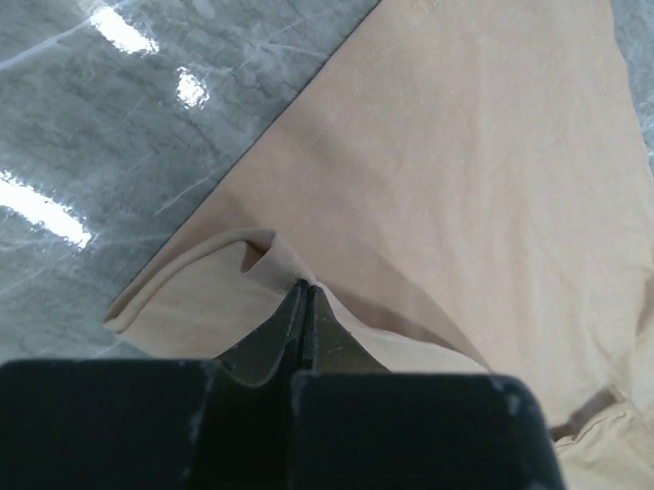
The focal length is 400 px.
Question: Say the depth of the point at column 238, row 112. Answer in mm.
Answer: 188mm

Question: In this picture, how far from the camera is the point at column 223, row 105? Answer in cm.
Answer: 18.4cm

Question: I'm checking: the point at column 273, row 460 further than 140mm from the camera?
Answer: No

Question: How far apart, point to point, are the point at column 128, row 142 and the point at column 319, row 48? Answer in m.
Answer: 0.099m

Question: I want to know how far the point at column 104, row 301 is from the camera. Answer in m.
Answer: 0.194m

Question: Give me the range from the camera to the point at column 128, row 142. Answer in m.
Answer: 0.174m

